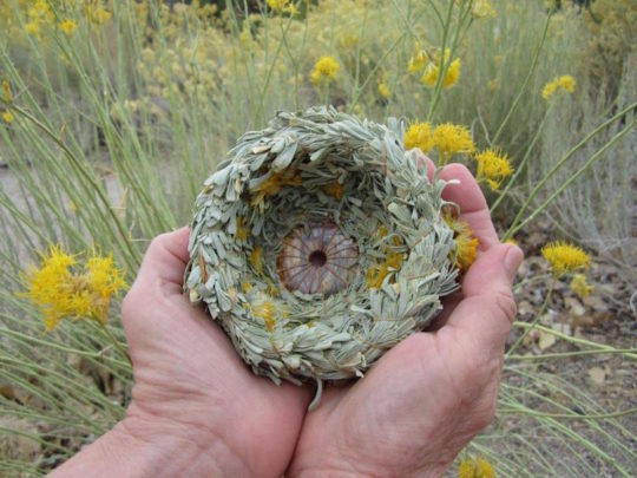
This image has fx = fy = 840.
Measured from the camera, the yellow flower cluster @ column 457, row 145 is twenty inches away.
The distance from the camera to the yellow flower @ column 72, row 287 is sixteen inches.
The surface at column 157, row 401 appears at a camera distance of seventeen inches.
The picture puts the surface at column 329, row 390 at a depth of eighteen inches.
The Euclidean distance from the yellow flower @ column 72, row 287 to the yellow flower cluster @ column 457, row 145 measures nine inches.
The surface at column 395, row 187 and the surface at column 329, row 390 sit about five inches from each other.
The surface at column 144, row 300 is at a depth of seventeen inches.
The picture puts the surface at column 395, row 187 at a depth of nineteen inches.
